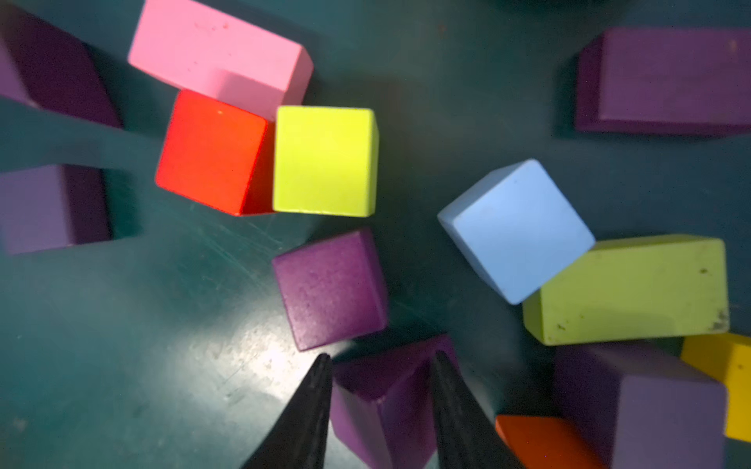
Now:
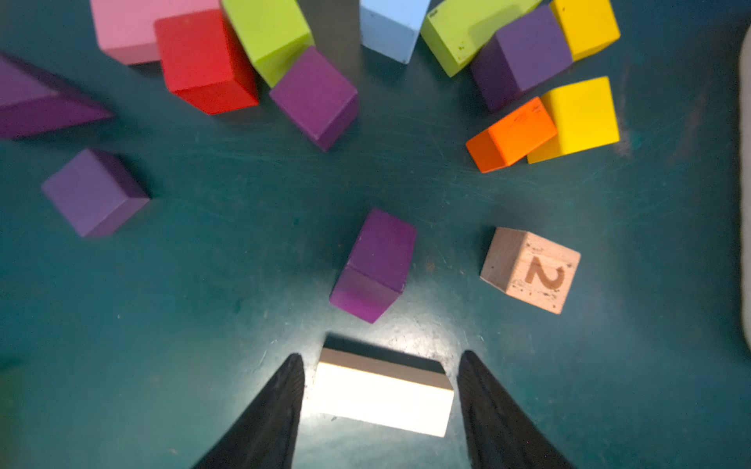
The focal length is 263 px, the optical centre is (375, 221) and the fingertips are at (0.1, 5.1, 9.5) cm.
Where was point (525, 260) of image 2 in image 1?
out of view
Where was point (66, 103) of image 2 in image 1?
[48, 111]
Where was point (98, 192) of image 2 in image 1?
[45, 220]
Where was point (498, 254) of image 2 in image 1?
out of view
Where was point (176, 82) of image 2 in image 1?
[167, 178]
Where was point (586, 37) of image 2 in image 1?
out of view
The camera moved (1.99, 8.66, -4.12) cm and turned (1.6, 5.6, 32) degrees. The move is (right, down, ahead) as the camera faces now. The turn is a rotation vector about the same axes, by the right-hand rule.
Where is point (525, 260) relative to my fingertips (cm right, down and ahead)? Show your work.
Match in image 1: out of view, so can't triangulate
Depth: about 12.8 cm
Right of the camera = (x - centre x) * depth / focal length = (525 - 375) * 12.8 / 263 = 7.3 cm
Down from the camera = (y - centre y) * depth / focal length = (260 - 221) * 12.8 / 263 = 1.9 cm
From the fingertips = (right, down, depth) - fingertips = (7.3, 1.9, 12.8) - (0.1, 5.1, 9.5) = (7.2, -3.2, 3.3) cm
Between the fingers? no
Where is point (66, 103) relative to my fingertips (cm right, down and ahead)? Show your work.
Match in image 1: (48, 111)
Lens distortion: small
Corrected for the turn = (48, 111) rotated by (-1.6, -5.6, -32) degrees = (-35, 328)
Shift in y = 328 - 103 = 225 px
Pixels from centre = 328 - 221 = 107 px
Depth = (focal length * move down - pixels from centre * move ahead) / shift = (263 * 8.66 - 107 * (-4.12)) / 225 = (2277.58 - (-440.84)) / 225 = 2718.42 / 225 = 12.1 cm
Right of the camera: about -14.3 cm
Down from the camera: about -5.0 cm
From the fingertips = (right, down, depth) - fingertips = (-14.3, -5.0, 12.1) - (0.1, 5.1, 9.5) = (-14.4, -10.1, 2.6) cm
Between the fingers? no
